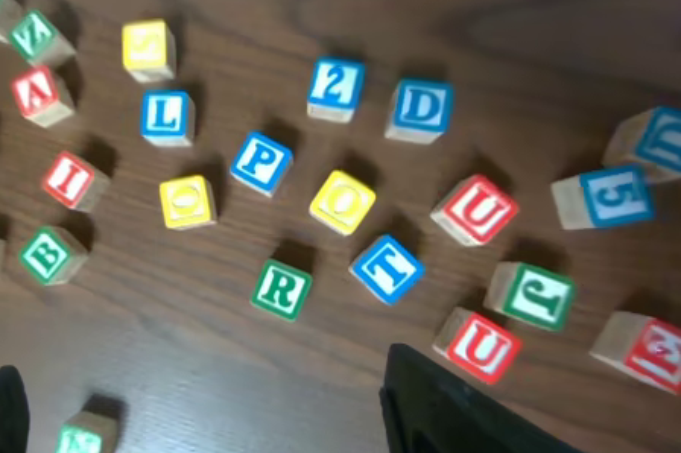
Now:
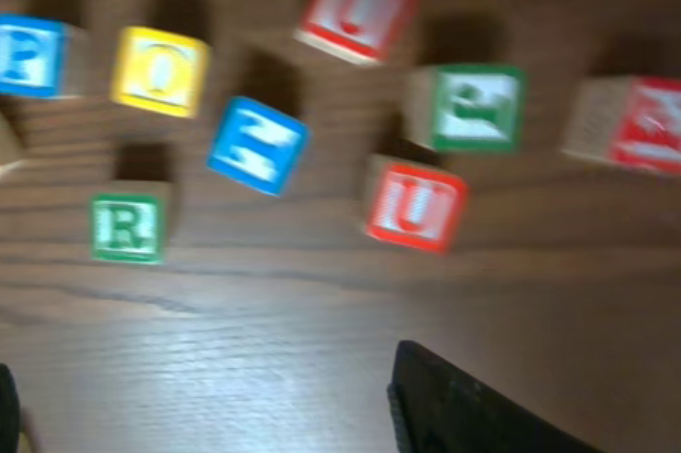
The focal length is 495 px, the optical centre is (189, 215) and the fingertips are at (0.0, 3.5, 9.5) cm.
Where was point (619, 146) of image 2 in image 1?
[633, 359]
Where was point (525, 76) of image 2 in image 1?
[576, 290]
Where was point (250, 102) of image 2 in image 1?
[392, 241]
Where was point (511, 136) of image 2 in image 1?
[559, 323]
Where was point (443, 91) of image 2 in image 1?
[520, 278]
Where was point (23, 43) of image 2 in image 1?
[262, 153]
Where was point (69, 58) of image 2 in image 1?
[283, 172]
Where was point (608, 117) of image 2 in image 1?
[628, 337]
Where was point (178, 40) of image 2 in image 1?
[362, 188]
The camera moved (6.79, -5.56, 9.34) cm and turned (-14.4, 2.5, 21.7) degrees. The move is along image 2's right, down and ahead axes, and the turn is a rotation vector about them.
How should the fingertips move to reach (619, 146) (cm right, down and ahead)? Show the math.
Match in image 1: (633, 359)
Lens distortion: small
Without the rotation = (633, 359) rotated by (14.4, -2.5, -21.7) degrees = (594, 69)
Disparity in y = 69 - 146 = -77 px
Pixels from centre = 69 - 215 = -146 px
Depth = (focal length · move down - pixels from centre · move ahead) / disparity = (495 · (-5.56) - (-146) · 9.34) / (-77) = (-2752.2 - (-1363.64)) / (-77) = -1388.56 / (-77) = 18.0 cm
Right of the camera ≈ 15.9 cm
Down from the camera ≈ -2.6 cm
Offset = (right, down, depth) - fingertips = (15.9, -2.6, 18.0) - (0.0, 3.5, 9.5) = (15.9, -6.1, 8.5) cm
Between the fingers? no
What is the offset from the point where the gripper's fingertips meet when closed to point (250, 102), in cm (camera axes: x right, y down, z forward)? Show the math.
Match in image 1: (392, 241)
Lens distortion: small
Without the rotation = (392, 241) rotated by (14.4, -2.5, -21.7) degrees = (346, 43)
Disparity in x = 346 - 250 = 96 px
Pixels from centre = 346 - 189 = 157 px
Depth = (focal length · move right - pixels from centre · move ahead) / disparity = (495 · 6.79 - 157 · 9.34) / 96 = (3361.05 - 1466.38) / 96 = 1894.67 / 96 = 19.7 cm
Right of the camera = (x - centre x) · depth / focal length = (250 - 189) · 19.7 / 495 = 2.4 cm
Down from the camera = (y - centre y) · depth / focal length = (102 - 215) · 19.7 / 495 = -4.5 cm
Offset = (right, down, depth) - fingertips = (2.4, -4.5, 19.7) - (0.0, 3.5, 9.5) = (2.4, -8.0, 10.2) cm
Between the fingers? no
